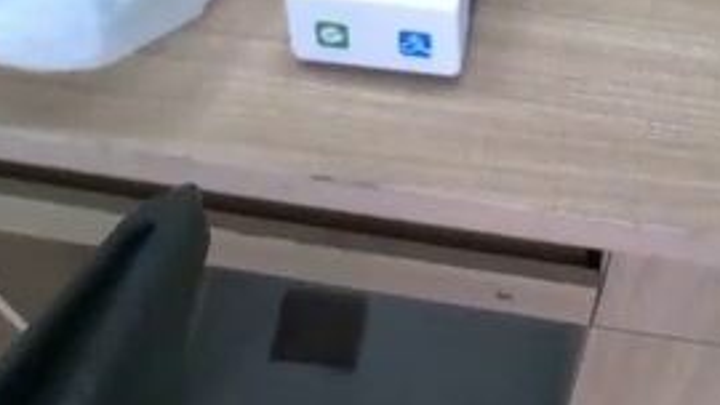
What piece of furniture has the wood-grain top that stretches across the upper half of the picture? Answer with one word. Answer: Desk
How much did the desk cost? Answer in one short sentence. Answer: The photo can't tell me the desk's price.
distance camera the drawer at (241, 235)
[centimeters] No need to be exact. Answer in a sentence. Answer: It's 55 cm away.
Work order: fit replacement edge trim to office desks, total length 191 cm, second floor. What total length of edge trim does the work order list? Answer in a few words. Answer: 191 cm
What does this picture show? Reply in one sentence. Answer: A dark gripper finger reaches in front of a light wood-grain desk, with part of a white object bearing a green and a blue icon on top and a dark square on a grey surface below.
